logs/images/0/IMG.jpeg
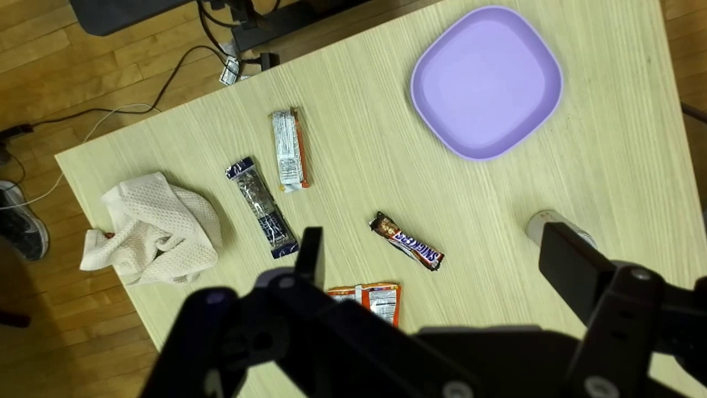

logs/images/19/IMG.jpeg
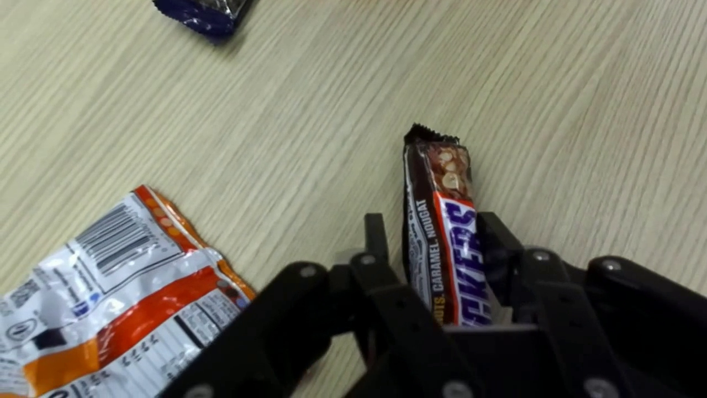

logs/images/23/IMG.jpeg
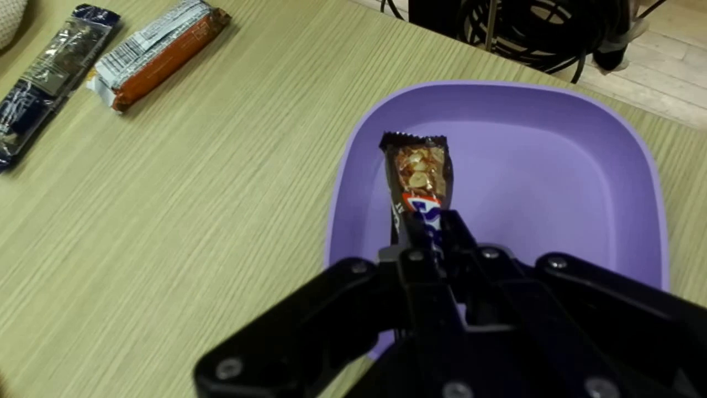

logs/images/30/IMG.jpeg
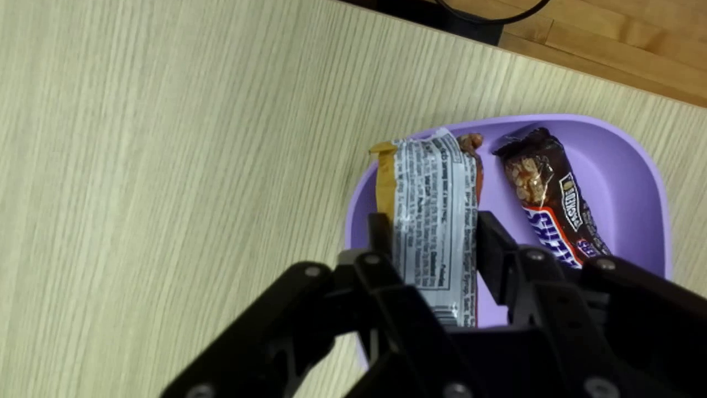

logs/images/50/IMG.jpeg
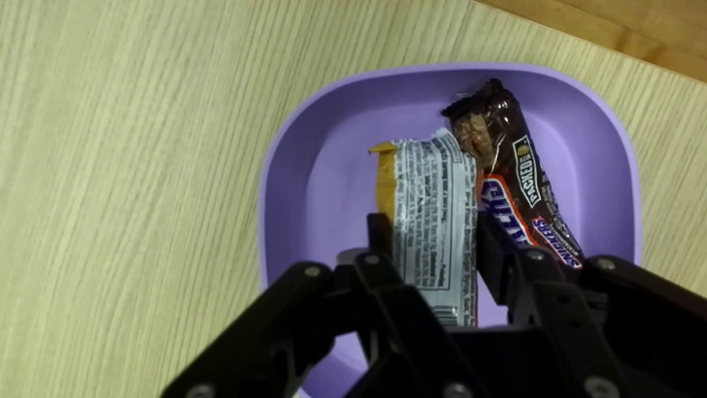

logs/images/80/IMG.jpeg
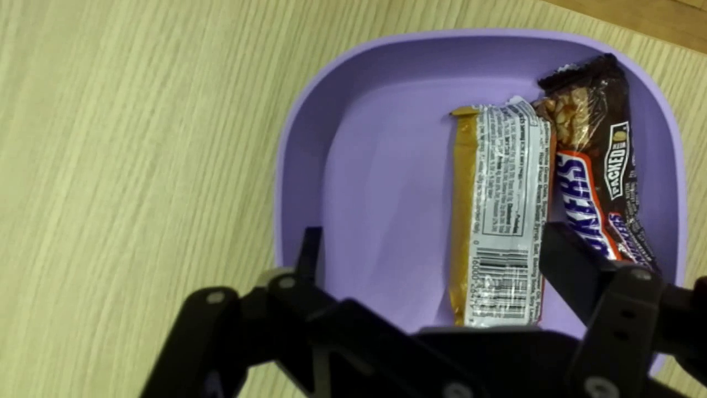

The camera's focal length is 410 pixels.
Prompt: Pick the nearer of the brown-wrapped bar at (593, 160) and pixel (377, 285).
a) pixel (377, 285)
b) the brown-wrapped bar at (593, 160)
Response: b

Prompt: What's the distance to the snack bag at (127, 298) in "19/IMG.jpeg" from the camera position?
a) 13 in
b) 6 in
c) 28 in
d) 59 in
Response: b

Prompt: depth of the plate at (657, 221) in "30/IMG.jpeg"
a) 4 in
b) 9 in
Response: b

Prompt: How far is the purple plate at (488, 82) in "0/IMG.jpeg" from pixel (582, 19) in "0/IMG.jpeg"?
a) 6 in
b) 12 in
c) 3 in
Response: a

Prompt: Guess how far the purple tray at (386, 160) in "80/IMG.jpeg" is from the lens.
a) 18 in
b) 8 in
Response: b

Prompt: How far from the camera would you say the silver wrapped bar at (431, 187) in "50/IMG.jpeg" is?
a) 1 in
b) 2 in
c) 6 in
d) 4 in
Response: c

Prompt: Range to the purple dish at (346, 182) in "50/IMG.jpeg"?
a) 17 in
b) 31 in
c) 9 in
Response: c

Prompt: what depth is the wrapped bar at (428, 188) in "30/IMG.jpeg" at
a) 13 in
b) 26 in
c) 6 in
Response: c

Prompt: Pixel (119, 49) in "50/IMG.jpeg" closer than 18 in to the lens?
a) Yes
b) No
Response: a

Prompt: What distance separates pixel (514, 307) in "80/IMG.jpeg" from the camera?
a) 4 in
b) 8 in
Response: b

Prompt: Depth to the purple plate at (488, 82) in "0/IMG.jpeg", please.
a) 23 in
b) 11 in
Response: a

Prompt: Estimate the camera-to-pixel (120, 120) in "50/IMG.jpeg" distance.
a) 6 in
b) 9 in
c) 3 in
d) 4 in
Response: b

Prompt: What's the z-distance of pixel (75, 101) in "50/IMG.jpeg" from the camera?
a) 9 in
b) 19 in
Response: a

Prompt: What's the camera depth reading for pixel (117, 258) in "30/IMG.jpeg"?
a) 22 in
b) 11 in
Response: b

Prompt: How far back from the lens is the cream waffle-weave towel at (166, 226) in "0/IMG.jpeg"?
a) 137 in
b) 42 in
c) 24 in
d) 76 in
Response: c

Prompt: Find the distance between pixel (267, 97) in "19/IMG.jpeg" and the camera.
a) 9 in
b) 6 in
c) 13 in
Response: a

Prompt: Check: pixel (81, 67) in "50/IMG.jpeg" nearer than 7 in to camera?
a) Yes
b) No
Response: b

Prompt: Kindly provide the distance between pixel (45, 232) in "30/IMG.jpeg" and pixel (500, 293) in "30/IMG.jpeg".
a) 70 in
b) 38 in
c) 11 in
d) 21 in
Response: c

